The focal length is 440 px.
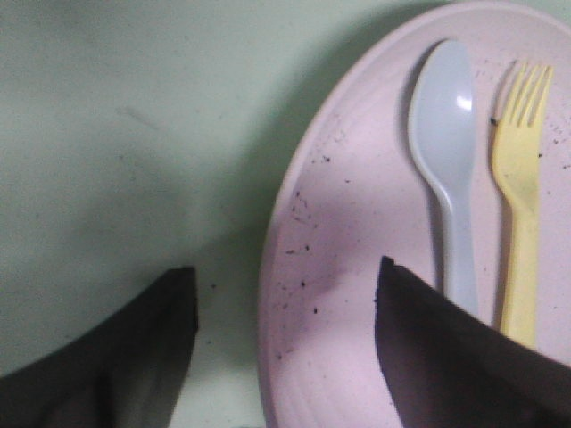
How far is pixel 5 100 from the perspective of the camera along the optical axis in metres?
0.110

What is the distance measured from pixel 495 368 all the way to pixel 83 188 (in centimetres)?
10.5

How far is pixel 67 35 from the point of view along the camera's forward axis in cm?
11.6

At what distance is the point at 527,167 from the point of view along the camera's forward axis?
0.595 feet

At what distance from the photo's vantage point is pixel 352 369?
0.501 ft

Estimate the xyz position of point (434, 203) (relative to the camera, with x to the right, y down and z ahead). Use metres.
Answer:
(0.058, 0.004, 0.171)

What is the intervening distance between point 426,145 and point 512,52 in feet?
0.192

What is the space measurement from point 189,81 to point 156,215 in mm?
41

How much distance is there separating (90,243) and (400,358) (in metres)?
0.085

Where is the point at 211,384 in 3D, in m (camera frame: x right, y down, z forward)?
(-0.023, 0.059, 0.136)

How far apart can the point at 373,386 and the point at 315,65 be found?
0.114 meters

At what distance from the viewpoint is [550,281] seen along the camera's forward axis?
206 mm

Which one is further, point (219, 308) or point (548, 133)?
point (548, 133)

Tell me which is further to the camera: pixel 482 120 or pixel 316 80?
pixel 482 120

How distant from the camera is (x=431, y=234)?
0.171 meters

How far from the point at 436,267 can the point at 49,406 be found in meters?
0.143

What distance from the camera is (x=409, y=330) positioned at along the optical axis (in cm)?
9.9

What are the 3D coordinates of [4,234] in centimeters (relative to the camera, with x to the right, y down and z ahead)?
(-7.1, 1.0, 11.1)

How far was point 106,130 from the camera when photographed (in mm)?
121

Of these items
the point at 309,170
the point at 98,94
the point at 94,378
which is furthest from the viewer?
the point at 309,170

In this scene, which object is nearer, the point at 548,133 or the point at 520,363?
the point at 520,363

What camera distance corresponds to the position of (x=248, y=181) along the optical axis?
0.140 m

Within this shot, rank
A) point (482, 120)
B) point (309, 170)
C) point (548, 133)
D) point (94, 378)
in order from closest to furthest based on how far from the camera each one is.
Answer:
1. point (94, 378)
2. point (309, 170)
3. point (482, 120)
4. point (548, 133)
